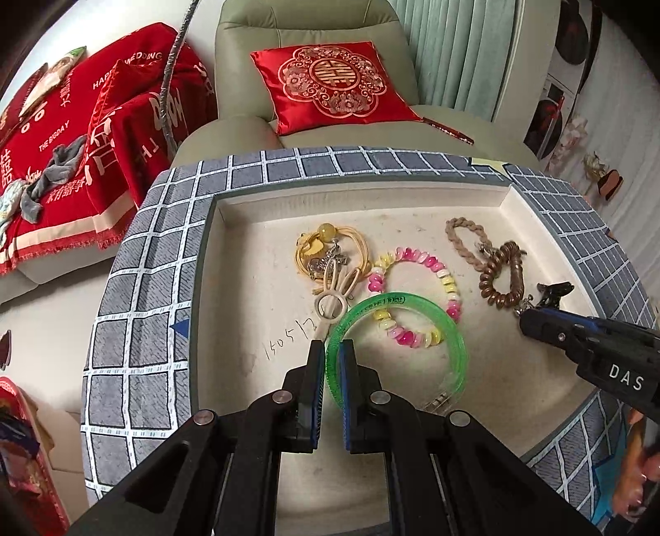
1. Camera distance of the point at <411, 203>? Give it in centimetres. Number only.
20.9
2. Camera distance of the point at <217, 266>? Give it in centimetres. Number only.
15.4
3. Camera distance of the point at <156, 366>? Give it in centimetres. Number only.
12.7
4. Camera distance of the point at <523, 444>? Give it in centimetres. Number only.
10.1
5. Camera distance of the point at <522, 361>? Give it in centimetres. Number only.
13.3
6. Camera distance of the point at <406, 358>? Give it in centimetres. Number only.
13.5
